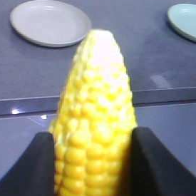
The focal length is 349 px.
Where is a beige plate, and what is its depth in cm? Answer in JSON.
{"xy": [49, 22], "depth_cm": 85.9}
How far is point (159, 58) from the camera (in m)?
0.902
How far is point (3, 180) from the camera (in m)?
0.085
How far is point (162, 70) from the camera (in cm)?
85.5
